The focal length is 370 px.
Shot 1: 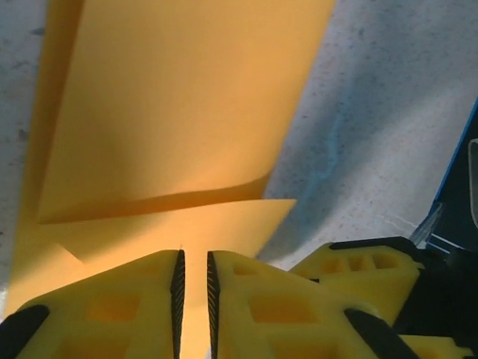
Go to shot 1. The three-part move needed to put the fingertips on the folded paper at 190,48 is 2mm to the left, 48mm up and 33mm forward.
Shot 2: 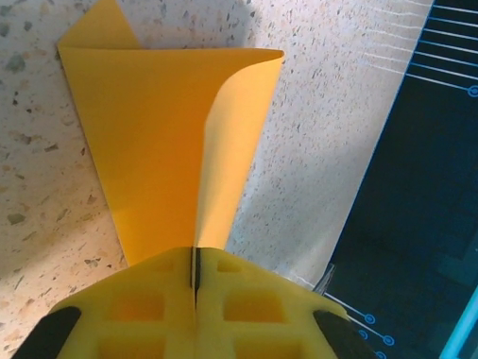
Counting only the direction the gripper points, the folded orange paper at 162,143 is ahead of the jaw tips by 17mm.
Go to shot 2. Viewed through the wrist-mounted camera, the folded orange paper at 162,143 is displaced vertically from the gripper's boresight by 27mm up.
